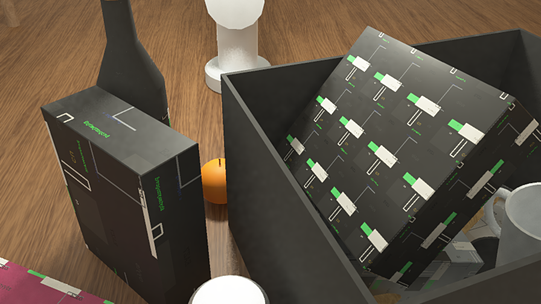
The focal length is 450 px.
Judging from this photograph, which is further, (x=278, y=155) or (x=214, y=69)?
(x=214, y=69)

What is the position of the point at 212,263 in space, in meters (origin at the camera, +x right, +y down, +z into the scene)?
(-0.069, 0.134, 0.542)

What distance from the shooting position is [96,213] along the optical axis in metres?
0.471

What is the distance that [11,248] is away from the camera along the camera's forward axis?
555 millimetres

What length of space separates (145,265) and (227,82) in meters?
0.197

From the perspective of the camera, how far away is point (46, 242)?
56.4 cm

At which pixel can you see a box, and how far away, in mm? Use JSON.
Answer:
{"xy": [133, 193], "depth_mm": 381}

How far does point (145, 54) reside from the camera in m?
0.491

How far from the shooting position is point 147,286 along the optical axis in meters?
0.470

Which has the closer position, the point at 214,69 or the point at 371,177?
the point at 371,177

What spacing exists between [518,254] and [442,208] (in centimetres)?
14.6

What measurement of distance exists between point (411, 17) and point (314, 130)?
2.975ft

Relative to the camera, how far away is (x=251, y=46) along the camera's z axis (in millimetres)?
845

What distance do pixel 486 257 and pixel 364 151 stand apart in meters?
0.258

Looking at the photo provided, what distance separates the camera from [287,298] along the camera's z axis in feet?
1.295

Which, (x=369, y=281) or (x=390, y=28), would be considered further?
(x=390, y=28)

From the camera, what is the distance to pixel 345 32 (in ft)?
3.728

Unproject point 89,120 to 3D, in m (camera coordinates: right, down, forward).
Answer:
(-0.169, -0.029, 0.419)
